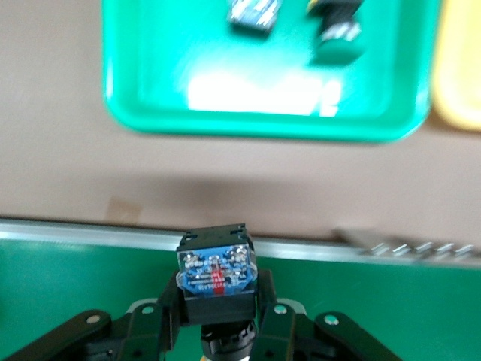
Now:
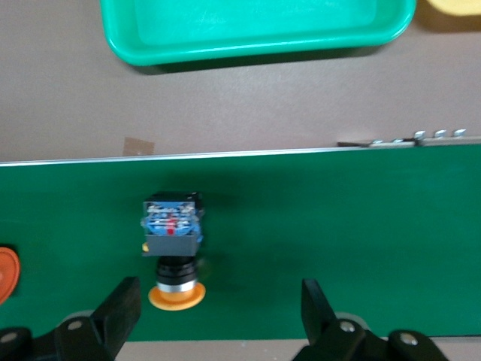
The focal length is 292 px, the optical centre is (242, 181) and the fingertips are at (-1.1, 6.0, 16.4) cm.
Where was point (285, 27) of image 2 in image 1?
[296, 107]
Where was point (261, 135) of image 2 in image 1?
[258, 213]
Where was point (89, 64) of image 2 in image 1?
[80, 116]
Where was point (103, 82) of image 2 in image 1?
[92, 137]
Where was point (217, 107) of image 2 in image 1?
[214, 179]
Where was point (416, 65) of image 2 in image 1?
[421, 162]
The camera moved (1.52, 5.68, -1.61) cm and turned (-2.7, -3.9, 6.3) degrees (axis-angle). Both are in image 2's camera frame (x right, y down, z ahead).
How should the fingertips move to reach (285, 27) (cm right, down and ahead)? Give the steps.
Match in image 1: (296, 107)
Lens distortion: small
Corrected for the turn = (296, 107) rotated by (2.7, 3.9, -6.3) degrees = (308, 84)
Parallax in y = 84 - 27 = 57 px
Pixels from centre = 84 - 181 = -97 px
Depth = (focal length × move down - pixels from centre × move ahead) / parallax = (292 × 5.68 - (-97) × (-1.61)) / 57 = (1658.56 - 156.17) / 57 = 1502.39 / 57 = 26.4 cm
Right of the camera ≈ 4.0 cm
Down from the camera ≈ -14.1 cm
Offset = (right, down, depth) - fingertips = (4.0, -14.1, 26.4) - (-1.1, 6.0, 16.4) = (5.1, -20.1, 10.0) cm
Between the fingers? no
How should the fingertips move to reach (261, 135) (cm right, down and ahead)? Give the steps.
Match in image 1: (258, 213)
Lens distortion: small
Corrected for the turn = (258, 213) rotated by (2.7, 3.9, -6.3) degrees = (281, 196)
Parallax in y = 196 - 135 = 61 px
Pixels from centre = 196 - 181 = 15 px
Depth = (focal length × move down - pixels from centre × move ahead) / parallax = (292 × 5.68 - 15 × (-1.61)) / 61 = (1658.56 - (-24.15)) / 61 = 1682.71 / 61 = 27.6 cm
Right of the camera = (x - centre x) × depth / focal length = (261 - 242) × 27.6 / 292 = 1.8 cm
Down from the camera = (y - centre y) × depth / focal length = (135 - 181) × 27.6 / 292 = -4.3 cm
Offset = (right, down, depth) - fingertips = (1.8, -4.3, 27.6) - (-1.1, 6.0, 16.4) = (2.9, -10.3, 11.2) cm
Between the fingers? no
